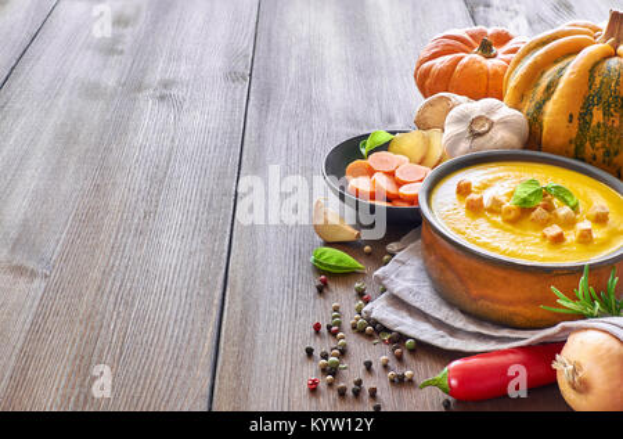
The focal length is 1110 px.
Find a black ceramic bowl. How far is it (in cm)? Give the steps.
Location: (339, 186)
Edge pixels: (330, 151), (413, 225)
Apparent span = sqrt((413 - 330)^2 + (225 - 151)^2) = 111 px
Real span: about 8.7 cm
Depth = focal length * real span / apparent span = 1110 * 8.7 / 111 = 87.0 cm
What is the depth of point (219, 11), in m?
1.228
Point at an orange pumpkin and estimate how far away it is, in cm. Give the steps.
Location: (467, 63)
Edge pixels: (414, 76), (525, 42)
Apparent span = sqrt((525 - 414)^2 + (76 - 42)^2) = 116 px
Real span: about 9.9 cm
Depth = focal length * real span / apparent span = 1110 * 9.9 / 116 = 94.7 cm
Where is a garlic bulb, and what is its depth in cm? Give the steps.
Location: (483, 128)
Edge pixels: (443, 132), (526, 123)
Apparent span = sqrt((526 - 443)^2 + (132 - 123)^2) = 83 px
Real span: about 6.2 cm
Depth = focal length * real span / apparent span = 1110 * 6.2 / 83 = 82.9 cm
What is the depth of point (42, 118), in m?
0.995
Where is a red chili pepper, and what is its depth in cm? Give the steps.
Location: (496, 371)
Edge pixels: (421, 388), (560, 352)
Apparent span = sqrt((560 - 421)^2 + (388 - 352)^2) = 144 px
Real span: about 8.9 cm
Depth = focal length * real span / apparent span = 1110 * 8.9 / 144 = 68.6 cm
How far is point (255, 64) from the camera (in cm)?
109.8
